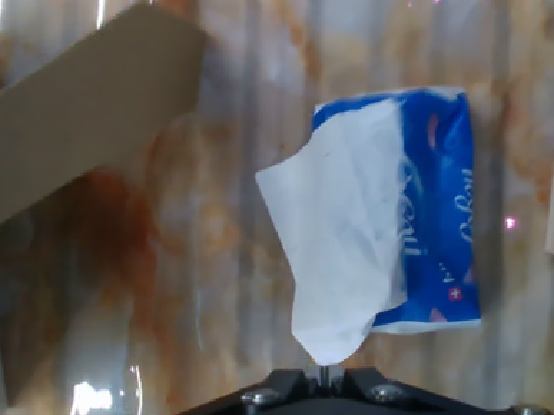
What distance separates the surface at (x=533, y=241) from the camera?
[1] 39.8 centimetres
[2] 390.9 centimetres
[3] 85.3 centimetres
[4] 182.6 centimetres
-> [1] 39.8 centimetres
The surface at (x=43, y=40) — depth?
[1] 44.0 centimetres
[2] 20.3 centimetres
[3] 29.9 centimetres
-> [1] 44.0 centimetres
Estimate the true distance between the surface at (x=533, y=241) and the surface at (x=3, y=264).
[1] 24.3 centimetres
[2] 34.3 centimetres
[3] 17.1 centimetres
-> [2] 34.3 centimetres
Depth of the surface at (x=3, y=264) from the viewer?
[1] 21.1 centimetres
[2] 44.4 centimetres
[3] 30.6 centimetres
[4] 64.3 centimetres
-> [2] 44.4 centimetres
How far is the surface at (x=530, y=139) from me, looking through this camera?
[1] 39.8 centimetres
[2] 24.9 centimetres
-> [1] 39.8 centimetres
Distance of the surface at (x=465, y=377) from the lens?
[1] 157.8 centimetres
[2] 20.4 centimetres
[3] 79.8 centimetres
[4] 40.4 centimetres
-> [4] 40.4 centimetres
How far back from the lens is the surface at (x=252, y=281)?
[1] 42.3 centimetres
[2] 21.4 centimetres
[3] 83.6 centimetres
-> [1] 42.3 centimetres
